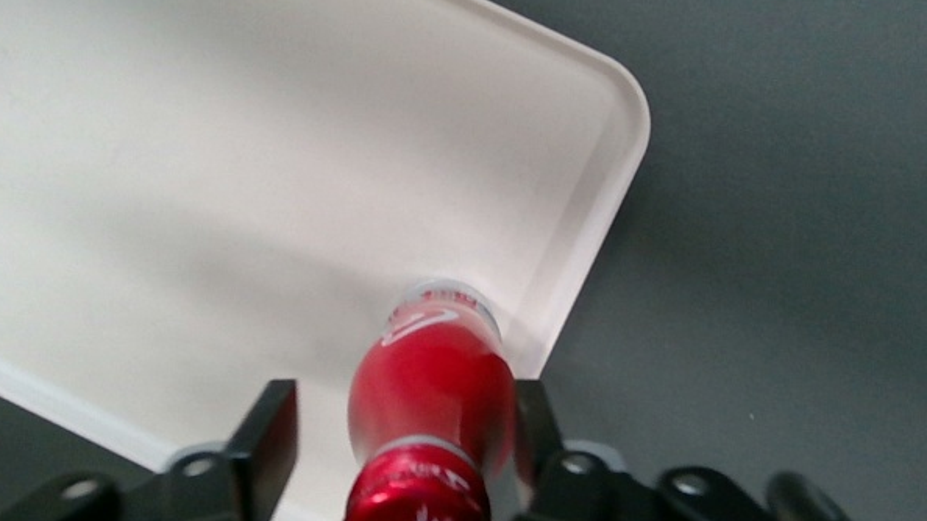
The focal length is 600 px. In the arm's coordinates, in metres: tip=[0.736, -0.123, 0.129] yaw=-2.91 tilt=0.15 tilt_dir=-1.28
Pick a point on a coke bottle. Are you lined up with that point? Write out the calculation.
Coke bottle: at (431, 392)
Where the gripper would land: (397, 406)
Offset right in the picture ~ 0.009 m
Offset up in the picture ~ 0.007 m
Picture right, in the arm's axes = (cos(yaw), sin(yaw)) = (cos(-2.91), sin(-2.91)) = (-0.973, -0.230)
Picture up, in the arm's axes = (-sin(yaw), cos(yaw)) = (0.230, -0.973)
Move = offset right * picture right + offset up * picture up = 0.009 * (-0.973, -0.230) + 0.007 * (0.230, -0.973) = (-0.007, -0.009) m
Target = tip + move = (0.736, -0.123) + (-0.007, -0.009) = (0.729, -0.132) m
Distance to move = sqrt((-0.007)**2 + (-0.009)**2) = 0.011 m
Lined up (within 0.02 m)? 0.011 < 0.02, so yes
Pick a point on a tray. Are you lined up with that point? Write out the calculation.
Tray: at (164, 138)
Where the gripper would land: (397, 406)
Offset right in the picture ~ -0.122 m
Offset up in the picture ~ 0.088 m
Picture right, in the arm's axes = (cos(yaw), sin(yaw)) = (cos(-2.91), sin(-2.91)) = (-0.973, -0.230)
Picture up, in the arm's axes = (-sin(yaw), cos(yaw)) = (0.230, -0.973)
Move = offset right * picture right + offset up * picture up = -0.122 * (-0.973, -0.230) + 0.088 * (0.230, -0.973) = (0.139, -0.058) m
Target = tip + move = (0.736, -0.123) + (0.139, -0.058) = (0.875, -0.181) m
Distance to move = sqrt(0.139**2 + (-0.058)**2) = 0.151 m
Lined up (within 0.02 m)? 0.151 >= 0.02, so no
